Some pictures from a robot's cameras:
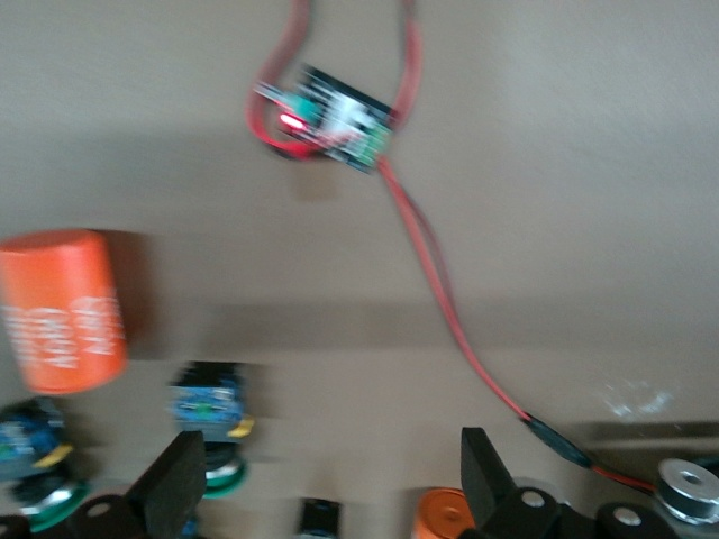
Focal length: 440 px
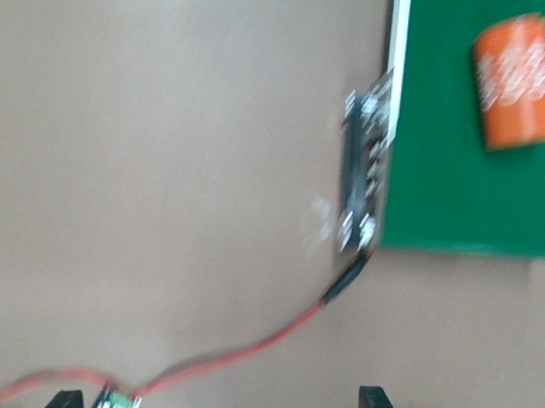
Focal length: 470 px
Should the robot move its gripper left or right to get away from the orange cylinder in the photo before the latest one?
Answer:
right
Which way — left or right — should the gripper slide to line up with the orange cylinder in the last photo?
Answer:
right
